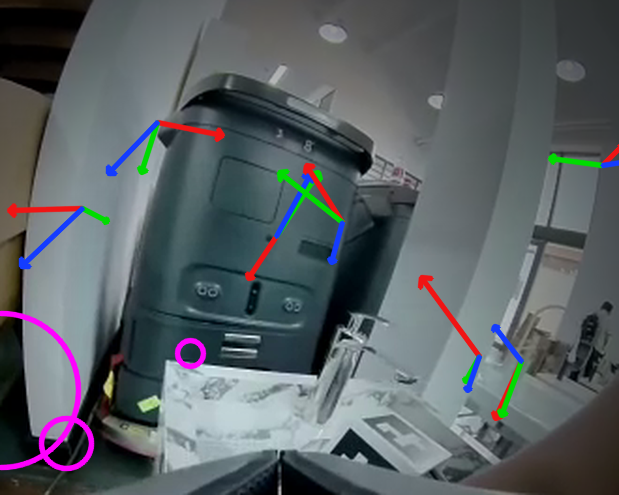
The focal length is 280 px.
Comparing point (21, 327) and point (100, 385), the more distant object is point (100, 385).
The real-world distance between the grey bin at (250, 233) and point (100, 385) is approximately 717 mm.
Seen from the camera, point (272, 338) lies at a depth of 721 mm.
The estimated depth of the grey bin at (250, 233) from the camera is 665 mm.
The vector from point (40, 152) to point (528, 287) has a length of 6360 mm.
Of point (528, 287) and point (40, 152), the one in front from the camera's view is point (40, 152).
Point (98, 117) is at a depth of 453 mm.
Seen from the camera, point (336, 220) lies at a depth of 789 mm.
